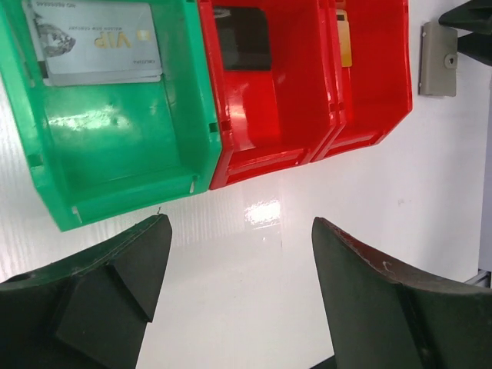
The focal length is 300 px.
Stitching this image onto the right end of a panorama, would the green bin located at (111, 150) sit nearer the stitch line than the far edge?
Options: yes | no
yes
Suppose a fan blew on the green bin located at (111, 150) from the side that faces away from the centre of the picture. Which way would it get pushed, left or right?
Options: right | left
right
